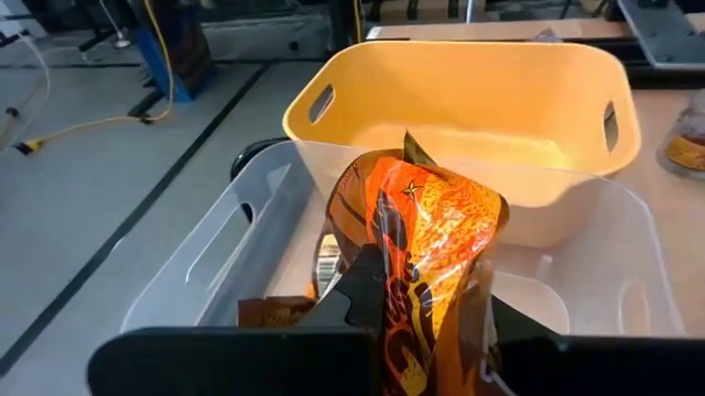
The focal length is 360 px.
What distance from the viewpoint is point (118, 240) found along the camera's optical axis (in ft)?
5.08

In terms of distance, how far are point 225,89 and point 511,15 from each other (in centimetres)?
214.9

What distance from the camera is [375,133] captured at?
33.1 centimetres

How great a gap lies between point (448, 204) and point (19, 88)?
13.900ft

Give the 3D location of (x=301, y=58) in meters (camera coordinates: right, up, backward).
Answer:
(-0.405, 1.064, -2.644)

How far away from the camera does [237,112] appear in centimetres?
220.9

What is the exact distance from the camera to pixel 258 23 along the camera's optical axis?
131.55 inches

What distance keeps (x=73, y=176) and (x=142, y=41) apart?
91.8cm

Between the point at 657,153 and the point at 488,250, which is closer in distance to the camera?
the point at 488,250

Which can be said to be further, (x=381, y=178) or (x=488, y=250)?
(x=381, y=178)

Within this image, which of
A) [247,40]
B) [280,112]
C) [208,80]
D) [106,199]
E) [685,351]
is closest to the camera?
[685,351]

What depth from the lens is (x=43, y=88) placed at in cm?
295.5

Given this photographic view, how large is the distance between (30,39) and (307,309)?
5435mm

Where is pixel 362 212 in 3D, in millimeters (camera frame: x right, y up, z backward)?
(2, -3, -111)

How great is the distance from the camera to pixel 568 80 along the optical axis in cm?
25.7

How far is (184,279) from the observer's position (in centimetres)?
17.1

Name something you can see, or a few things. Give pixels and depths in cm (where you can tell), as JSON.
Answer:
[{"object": "clear bin", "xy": [220, 248]}, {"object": "orange packet", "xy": [424, 235], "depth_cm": 8.1}, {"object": "yellow bin", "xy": [463, 105], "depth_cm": 30.3}]

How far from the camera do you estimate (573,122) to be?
0.867 feet
